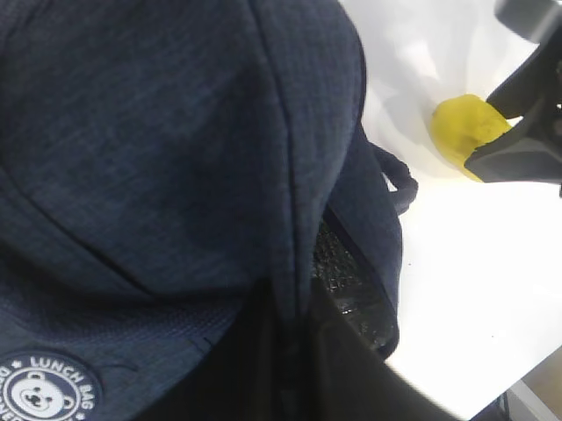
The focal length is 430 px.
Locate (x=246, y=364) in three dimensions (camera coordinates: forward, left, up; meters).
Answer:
(0.077, 0.006, -0.030)

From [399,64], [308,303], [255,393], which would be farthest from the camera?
[399,64]

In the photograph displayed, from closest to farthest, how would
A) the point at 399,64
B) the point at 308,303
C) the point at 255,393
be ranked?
the point at 255,393 → the point at 308,303 → the point at 399,64

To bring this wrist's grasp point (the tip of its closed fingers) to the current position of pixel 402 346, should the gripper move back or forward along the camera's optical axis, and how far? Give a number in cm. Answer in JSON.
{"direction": "forward", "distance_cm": 22.1}

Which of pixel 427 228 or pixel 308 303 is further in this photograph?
pixel 427 228

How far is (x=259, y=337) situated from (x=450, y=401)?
327mm

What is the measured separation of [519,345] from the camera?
1.165 ft

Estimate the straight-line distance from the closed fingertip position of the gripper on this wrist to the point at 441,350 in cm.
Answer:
27.3

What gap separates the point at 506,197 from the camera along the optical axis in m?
0.35

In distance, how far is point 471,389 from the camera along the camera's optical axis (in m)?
0.35

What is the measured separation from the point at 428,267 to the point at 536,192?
108mm

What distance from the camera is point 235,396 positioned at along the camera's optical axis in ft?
0.22

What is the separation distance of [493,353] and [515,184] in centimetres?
13.7

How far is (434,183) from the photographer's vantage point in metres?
0.34

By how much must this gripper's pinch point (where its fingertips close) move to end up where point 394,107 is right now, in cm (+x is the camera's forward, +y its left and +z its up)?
(21.3, -8.5, 10.4)

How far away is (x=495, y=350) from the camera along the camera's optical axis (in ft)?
1.16

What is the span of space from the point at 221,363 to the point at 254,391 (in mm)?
11

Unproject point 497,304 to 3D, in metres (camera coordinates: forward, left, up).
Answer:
(0.351, -0.174, -0.088)

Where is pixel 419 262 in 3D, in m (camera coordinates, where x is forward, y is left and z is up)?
(0.340, -0.109, -0.052)

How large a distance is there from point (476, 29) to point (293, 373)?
1.097 ft

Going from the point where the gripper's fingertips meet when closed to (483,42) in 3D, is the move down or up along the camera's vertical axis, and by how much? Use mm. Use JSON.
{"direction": "up", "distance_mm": 156}

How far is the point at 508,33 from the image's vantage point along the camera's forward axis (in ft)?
1.12

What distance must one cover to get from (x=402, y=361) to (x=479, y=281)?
0.290 feet

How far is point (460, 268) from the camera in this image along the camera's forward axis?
0.34 metres

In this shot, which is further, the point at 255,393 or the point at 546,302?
the point at 546,302

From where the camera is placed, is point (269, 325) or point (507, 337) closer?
point (269, 325)

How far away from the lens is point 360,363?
77 mm
